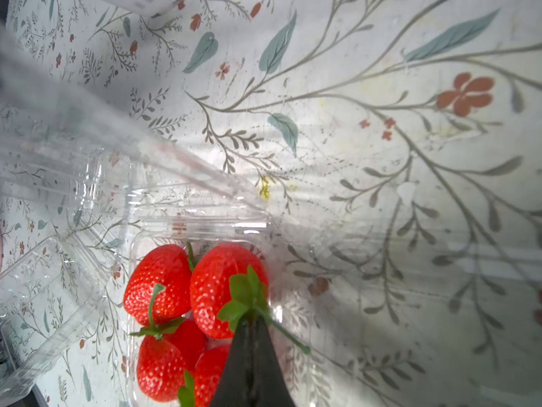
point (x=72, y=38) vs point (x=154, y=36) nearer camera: point (x=154, y=36)
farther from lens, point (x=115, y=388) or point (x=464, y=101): point (x=115, y=388)
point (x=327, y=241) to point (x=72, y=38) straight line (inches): 14.3
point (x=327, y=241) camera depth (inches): 4.4
